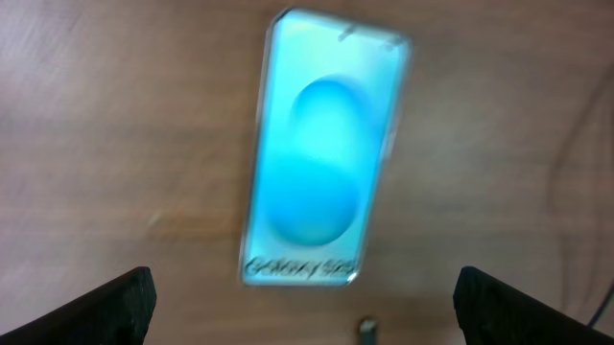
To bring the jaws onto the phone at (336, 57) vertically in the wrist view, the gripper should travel 6 cm up.
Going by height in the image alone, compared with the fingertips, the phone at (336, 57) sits higher.
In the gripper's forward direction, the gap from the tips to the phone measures 9 cm.
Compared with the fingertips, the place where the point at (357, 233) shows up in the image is higher.
